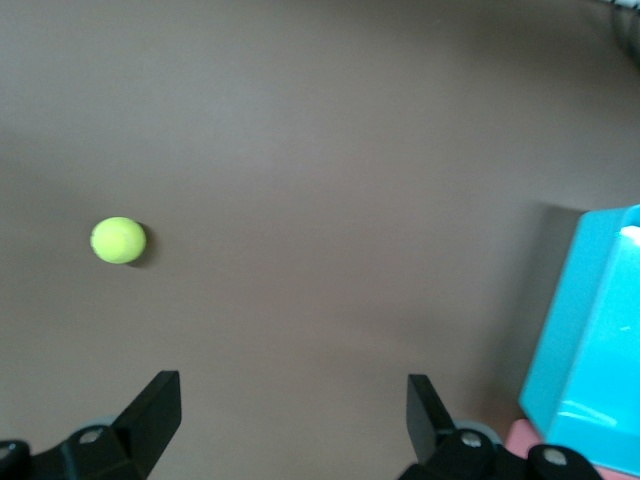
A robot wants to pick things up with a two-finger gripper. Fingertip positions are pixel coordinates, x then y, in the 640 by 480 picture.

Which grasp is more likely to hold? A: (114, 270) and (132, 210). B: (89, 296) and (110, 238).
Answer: A

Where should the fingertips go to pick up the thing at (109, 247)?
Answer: [[116, 210], [127, 269]]

